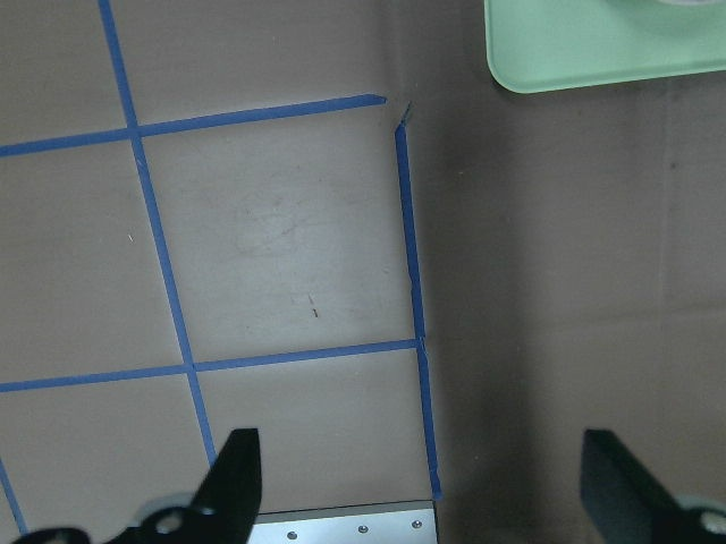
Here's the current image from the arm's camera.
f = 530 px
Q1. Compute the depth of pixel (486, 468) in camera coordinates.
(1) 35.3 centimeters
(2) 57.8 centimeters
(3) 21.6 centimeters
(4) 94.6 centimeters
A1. (2)

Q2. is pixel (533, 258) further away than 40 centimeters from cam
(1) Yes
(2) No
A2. (1)

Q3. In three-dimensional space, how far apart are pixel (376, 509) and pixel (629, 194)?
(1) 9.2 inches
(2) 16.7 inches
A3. (2)

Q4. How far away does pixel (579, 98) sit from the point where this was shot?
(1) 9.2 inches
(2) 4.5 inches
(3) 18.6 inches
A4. (3)

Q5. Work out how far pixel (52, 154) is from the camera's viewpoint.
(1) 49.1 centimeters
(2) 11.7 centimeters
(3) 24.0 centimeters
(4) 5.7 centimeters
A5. (1)

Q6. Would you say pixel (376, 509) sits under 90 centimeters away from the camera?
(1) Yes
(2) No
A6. (1)

